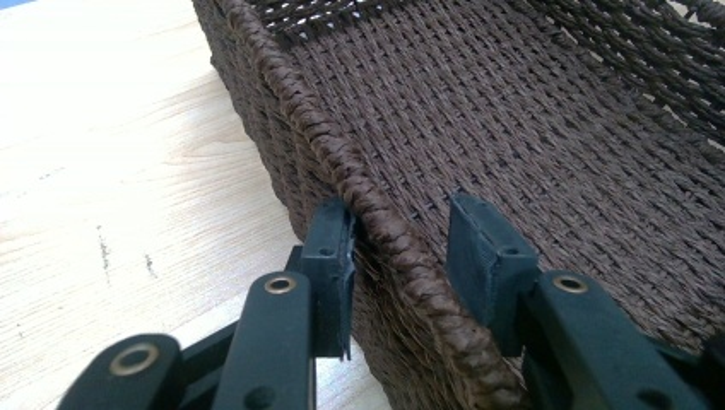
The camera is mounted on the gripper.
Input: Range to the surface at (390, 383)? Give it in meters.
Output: 0.143 meters from the camera.
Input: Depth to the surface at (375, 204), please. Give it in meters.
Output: I'd estimate 0.088 meters.
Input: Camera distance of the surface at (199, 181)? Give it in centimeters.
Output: Estimated at 23.0 centimeters.
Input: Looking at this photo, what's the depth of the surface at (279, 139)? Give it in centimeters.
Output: Maybe 16.4 centimeters.
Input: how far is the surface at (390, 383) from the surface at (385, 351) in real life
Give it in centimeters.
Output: My estimate is 2.8 centimeters.
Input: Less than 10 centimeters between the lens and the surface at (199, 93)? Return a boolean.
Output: false
